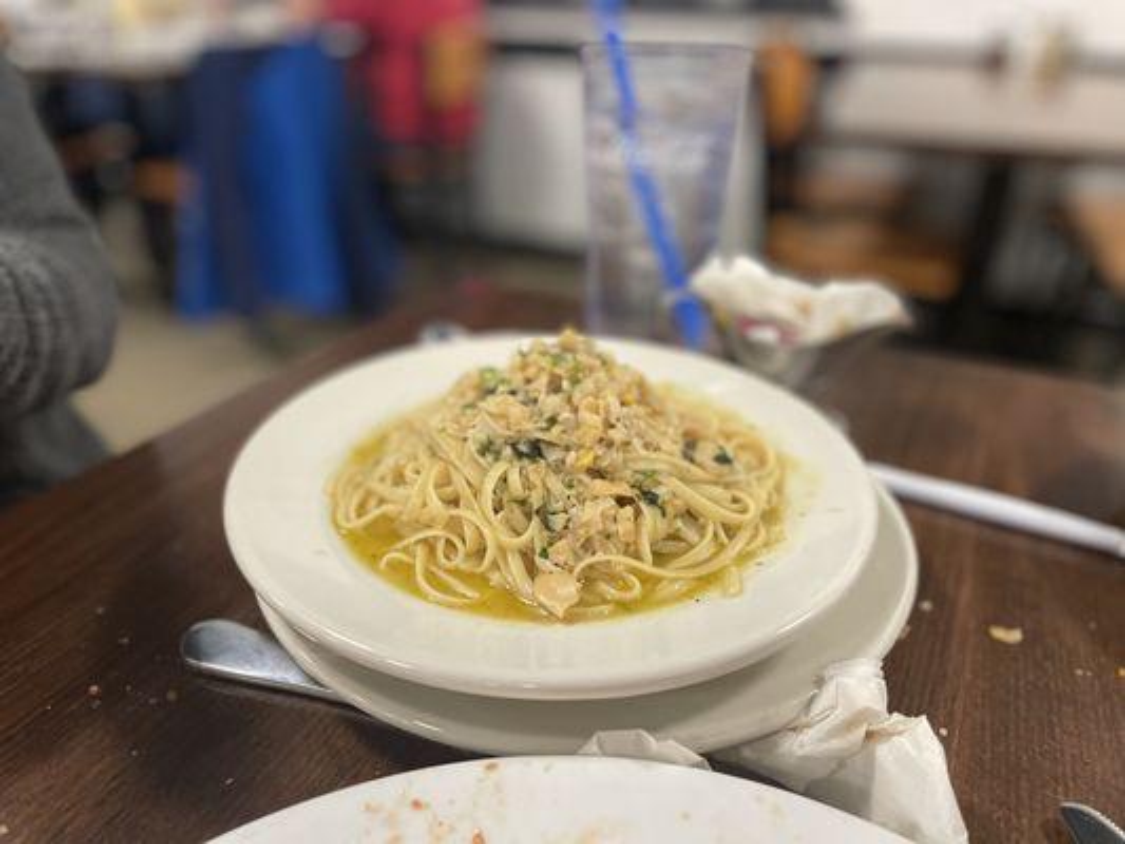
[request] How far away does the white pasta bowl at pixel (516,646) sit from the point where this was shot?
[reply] roughly 38.0 centimeters
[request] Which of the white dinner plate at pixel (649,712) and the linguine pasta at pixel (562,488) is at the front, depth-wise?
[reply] the white dinner plate
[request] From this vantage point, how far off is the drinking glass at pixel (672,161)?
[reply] roughly 64.6 centimeters
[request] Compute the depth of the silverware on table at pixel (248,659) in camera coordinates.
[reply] roughly 42.0 centimeters
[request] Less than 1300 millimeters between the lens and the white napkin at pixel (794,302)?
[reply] yes
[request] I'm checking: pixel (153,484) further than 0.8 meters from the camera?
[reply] no
